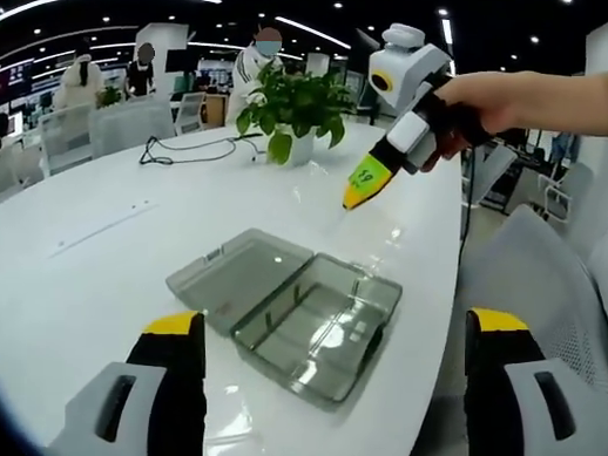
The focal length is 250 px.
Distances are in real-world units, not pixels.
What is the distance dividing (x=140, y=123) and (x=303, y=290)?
3.610ft

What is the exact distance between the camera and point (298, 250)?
32.8 centimetres

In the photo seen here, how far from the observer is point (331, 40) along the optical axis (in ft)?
13.648

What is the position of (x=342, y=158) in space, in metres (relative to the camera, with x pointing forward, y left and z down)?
(0.834, -0.132, -0.242)

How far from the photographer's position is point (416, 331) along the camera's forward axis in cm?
25.8

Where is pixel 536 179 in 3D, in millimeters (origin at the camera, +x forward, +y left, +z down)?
(1698, -2437, -449)

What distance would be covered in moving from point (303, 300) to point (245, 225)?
19.2 cm

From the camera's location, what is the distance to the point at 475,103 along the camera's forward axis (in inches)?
6.34

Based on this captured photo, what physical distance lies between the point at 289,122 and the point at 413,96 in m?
0.479

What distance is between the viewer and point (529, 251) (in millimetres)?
215

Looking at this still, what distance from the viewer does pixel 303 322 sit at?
267mm

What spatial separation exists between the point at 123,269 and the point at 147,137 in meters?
0.906

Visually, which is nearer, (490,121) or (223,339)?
(490,121)

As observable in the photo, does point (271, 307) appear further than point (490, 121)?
Yes

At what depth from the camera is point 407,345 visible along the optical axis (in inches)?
9.51

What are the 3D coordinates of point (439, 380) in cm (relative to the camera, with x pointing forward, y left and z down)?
(20.3, -14.1, 17.3)

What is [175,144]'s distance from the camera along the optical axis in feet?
2.858

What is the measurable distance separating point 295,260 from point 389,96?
0.749 feet

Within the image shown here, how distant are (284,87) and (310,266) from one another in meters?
0.539

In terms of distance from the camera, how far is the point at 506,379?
4.7 cm

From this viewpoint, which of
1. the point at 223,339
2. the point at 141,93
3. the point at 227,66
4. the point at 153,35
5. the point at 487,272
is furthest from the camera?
the point at 227,66

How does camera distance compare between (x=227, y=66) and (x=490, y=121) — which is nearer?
(x=490, y=121)

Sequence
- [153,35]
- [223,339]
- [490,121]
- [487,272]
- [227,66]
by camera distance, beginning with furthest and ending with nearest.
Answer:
[227,66] > [153,35] > [487,272] > [223,339] > [490,121]
